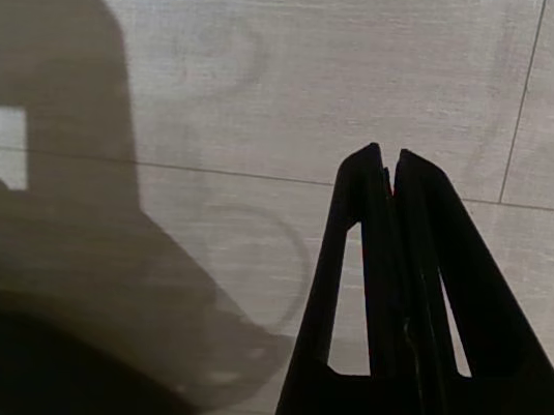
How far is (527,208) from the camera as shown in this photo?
17.04 inches

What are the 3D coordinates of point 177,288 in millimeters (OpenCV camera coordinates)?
(-70, 57, 485)

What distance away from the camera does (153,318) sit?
497mm

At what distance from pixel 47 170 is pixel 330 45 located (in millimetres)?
207

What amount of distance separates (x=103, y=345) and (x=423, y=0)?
0.34 metres

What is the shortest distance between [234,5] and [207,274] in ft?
0.61

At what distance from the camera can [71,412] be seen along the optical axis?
45.3 centimetres

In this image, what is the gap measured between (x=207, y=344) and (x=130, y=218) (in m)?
0.11

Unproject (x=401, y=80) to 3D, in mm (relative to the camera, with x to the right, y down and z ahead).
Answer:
(78, -80, 409)

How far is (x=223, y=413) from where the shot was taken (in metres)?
0.52

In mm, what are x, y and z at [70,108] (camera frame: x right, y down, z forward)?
(-131, -64, 441)

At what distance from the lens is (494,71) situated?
40.1 centimetres

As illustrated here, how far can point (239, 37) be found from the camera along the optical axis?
0.41 meters

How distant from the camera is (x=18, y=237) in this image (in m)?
0.48

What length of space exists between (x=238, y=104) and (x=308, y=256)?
117mm

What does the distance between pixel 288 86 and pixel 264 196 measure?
77 millimetres

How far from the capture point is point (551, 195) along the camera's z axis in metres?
0.43

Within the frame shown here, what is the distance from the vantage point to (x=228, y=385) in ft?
1.68
